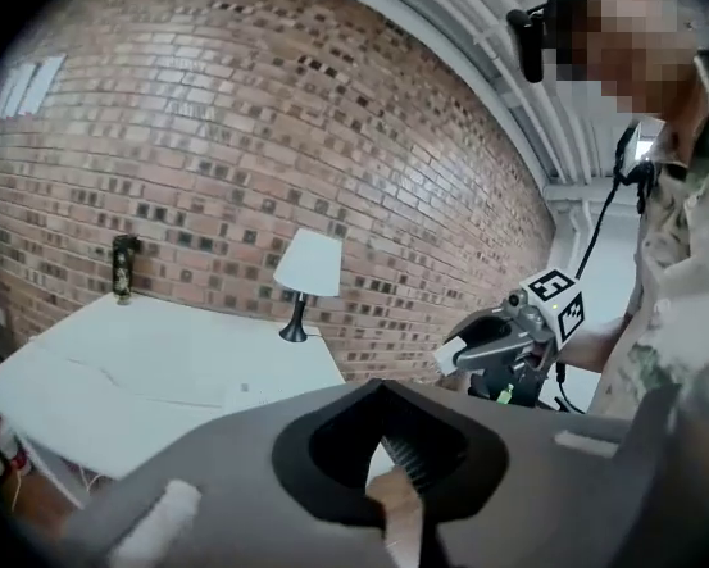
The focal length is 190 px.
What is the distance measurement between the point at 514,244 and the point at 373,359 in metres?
1.491

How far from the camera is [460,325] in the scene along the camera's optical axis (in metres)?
0.254

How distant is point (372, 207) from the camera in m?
0.756

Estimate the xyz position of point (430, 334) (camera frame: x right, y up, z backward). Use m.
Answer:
(0.450, -0.303, -1.079)

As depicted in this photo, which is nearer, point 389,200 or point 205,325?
point 205,325

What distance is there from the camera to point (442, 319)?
1.098 metres

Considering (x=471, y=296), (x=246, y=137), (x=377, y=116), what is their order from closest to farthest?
1. (x=246, y=137)
2. (x=377, y=116)
3. (x=471, y=296)

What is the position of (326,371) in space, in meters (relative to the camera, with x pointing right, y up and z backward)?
(-0.082, -0.243, -0.513)

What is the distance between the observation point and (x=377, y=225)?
785 millimetres

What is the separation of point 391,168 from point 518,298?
2.452ft

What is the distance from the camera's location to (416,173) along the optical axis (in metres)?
0.793

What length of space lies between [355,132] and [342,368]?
3.383 ft

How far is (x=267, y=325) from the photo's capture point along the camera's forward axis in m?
0.670

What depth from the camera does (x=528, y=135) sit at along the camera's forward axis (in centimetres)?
107.8

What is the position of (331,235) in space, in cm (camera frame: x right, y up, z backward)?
(-8.9, 18.5, -72.4)

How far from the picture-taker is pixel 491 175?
3.286 feet

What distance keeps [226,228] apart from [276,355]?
43.6 cm

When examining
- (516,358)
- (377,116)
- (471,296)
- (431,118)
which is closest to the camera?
(516,358)

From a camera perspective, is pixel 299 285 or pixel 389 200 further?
pixel 389 200

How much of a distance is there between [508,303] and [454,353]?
113mm

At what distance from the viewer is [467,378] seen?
1.439 metres

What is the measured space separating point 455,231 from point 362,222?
57.9cm

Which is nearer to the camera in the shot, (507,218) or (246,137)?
(246,137)
